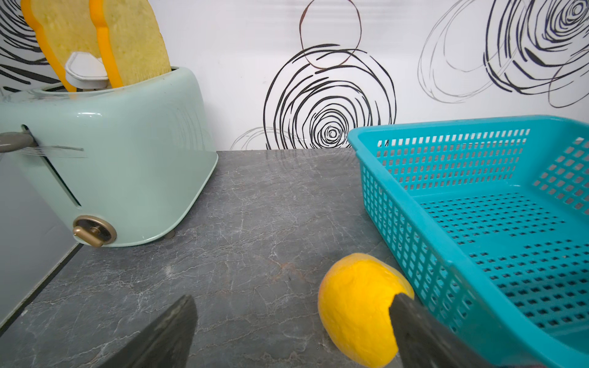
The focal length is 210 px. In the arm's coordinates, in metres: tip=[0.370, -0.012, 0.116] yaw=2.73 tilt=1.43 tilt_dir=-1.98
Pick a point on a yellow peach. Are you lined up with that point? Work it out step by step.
Yellow peach: at (356, 309)
Going straight down, the gripper lands: below the image
Offset right in the image: about 0.043 m
Offset up in the image: about 0.021 m
Image right, in the arm's axes = (cos(yaw), sin(yaw)) = (cos(2.73), sin(2.73)) = (-0.916, 0.400)
Image up, in the arm's axes = (-sin(yaw), cos(yaw)) = (-0.400, -0.916)
Move = offset right * image right + offset up * image up = 0.043 * (-0.916, 0.400) + 0.021 * (-0.400, -0.916) = (-0.048, -0.002) m
Goal = tip + move = (0.370, -0.012) + (-0.048, -0.002) = (0.322, -0.014) m
Length of the move = sqrt((-0.048)^2 + (-0.002)^2) = 0.048 m
Lined up (within 0.02 m)? 0.048 >= 0.02, so no
